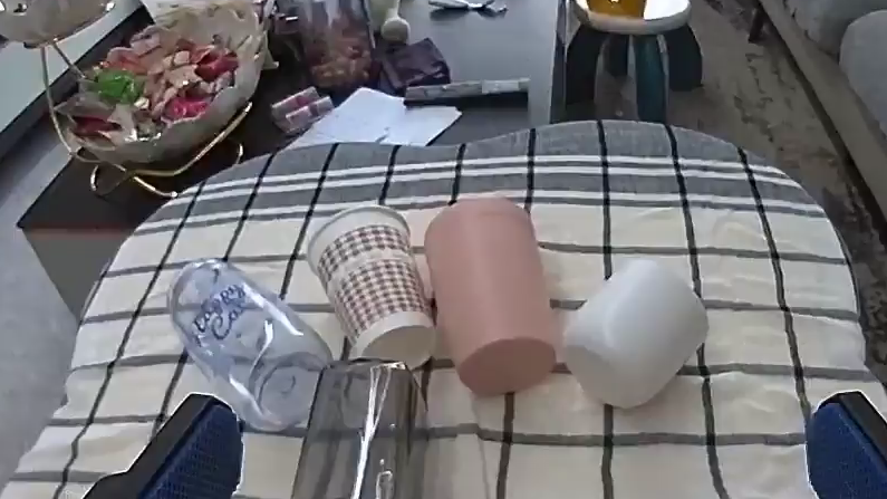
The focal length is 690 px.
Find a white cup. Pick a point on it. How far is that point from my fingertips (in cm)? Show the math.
Where the fingertips would meet: at (529, 394), depth ≈ 12.9 cm
White cup: at (627, 341), depth ≈ 35.8 cm
Forward = object depth − fingertip depth = 35.8 − 12.9 = 22.9 cm
Right of the fingertips ≈ 5.4 cm
Down from the fingertips ≈ 3.6 cm
Total distance = √(forward² + right² + down²) = √(22.9² + 5.4² + 3.6²) = 23.8 cm
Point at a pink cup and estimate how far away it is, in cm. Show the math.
Location: (485, 265)
Edges: (470, 199), (511, 392)
Size in pixels = √((511 − 470)² + (392 − 199)²) = 197 px
Actual size ≈ 12.1 cm
Depth = focal length × actual size / size in pixels = 690 × 12.1 / 197 = 42.4 cm
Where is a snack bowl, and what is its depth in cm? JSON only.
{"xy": [51, 2], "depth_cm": 60.1}
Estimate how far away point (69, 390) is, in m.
0.410
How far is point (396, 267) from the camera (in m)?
0.419
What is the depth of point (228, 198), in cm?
57.9
